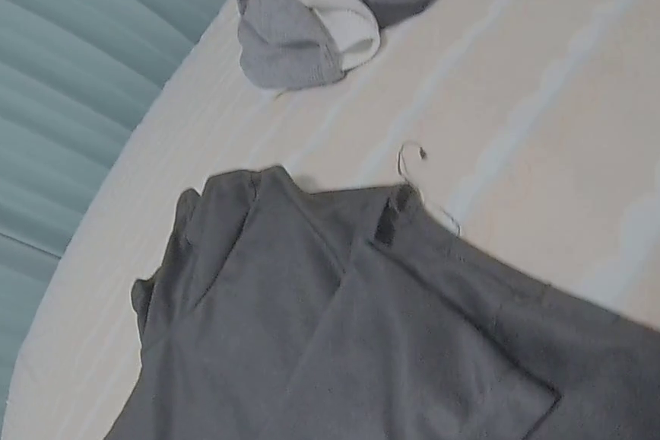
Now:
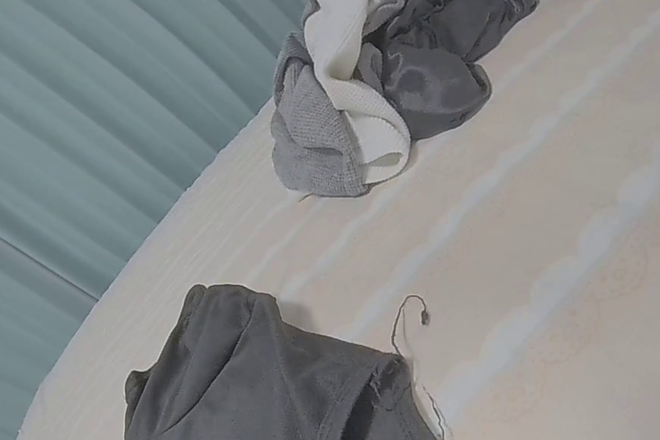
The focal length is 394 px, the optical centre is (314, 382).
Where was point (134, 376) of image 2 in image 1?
[138, 285]
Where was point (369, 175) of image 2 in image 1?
[344, 62]
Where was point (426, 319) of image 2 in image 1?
[423, 155]
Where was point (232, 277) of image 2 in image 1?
[226, 168]
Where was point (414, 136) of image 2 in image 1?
[382, 24]
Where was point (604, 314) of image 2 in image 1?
[568, 125]
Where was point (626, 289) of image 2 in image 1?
[582, 106]
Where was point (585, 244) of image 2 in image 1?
[545, 82]
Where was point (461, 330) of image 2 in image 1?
[455, 156]
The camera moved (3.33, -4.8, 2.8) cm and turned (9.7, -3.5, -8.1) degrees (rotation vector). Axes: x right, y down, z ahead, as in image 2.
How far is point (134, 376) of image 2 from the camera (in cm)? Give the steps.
Same point in image 1: (138, 285)
Lens distortion: too large to triangulate
Estimated depth ≈ 34.4 cm
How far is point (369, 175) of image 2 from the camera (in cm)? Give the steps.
Same point in image 1: (344, 62)
Lens distortion: too large to triangulate
Estimated depth ≈ 26.5 cm
